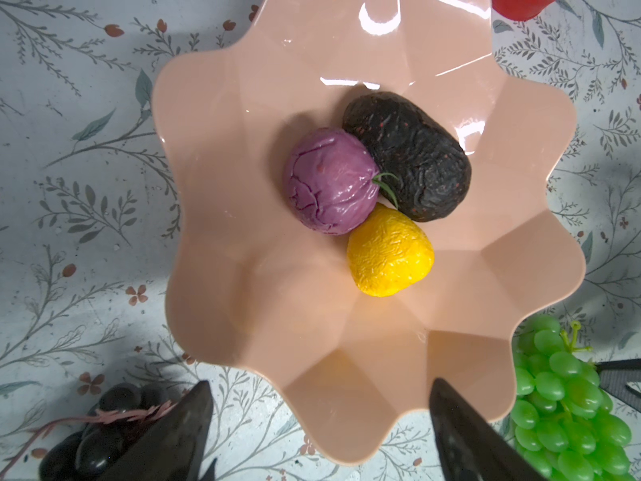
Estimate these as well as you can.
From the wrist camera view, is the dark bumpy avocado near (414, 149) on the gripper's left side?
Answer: No
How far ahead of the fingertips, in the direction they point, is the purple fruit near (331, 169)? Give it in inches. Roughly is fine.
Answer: 3 in
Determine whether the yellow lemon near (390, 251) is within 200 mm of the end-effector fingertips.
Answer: Yes
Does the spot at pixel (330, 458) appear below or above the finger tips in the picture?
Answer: Below
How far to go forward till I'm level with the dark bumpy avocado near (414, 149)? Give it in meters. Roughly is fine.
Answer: 0.10 m
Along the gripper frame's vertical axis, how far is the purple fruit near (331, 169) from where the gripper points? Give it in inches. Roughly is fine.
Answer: Up 2 in
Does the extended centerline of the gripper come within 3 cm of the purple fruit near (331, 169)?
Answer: No
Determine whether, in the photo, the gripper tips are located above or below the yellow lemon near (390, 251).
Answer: Below
